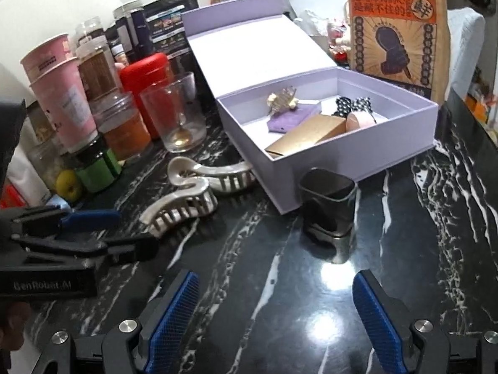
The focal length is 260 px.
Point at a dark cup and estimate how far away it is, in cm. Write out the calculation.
Position in the image: (326, 193)
Endpoints: (324, 234), (329, 171)
Size in the image = √((329 − 324)² + (234 − 171)²) = 63 px
Physical size ≈ 5.2 cm
Depth = focal length × physical size / size in the image = 260 × 5.2 / 63 = 21.5 cm
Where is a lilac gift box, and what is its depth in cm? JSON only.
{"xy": [249, 52], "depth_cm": 41.0}
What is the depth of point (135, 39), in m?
0.34
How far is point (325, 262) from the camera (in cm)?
19.7
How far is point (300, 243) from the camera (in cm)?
21.6
